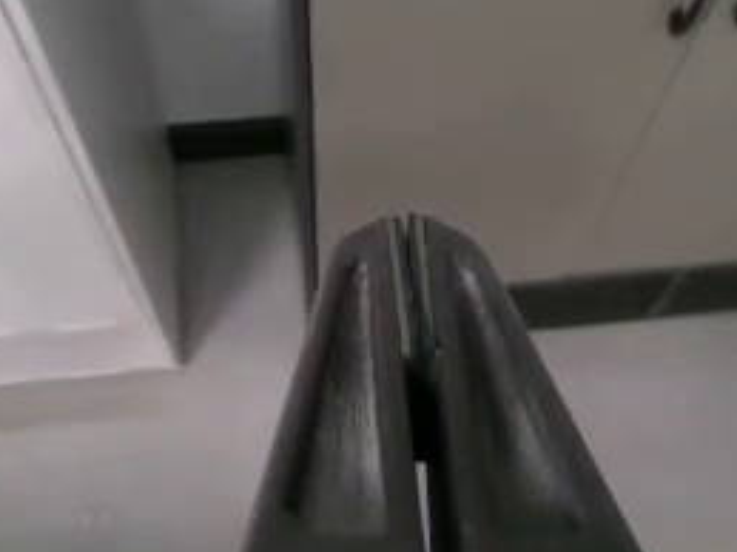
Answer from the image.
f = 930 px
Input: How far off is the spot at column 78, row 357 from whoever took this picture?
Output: 1152 millimetres.
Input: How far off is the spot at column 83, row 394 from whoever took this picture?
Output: 1138 millimetres.
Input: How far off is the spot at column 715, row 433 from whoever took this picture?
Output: 1185 millimetres.
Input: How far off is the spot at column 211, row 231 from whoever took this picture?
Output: 1217 millimetres.
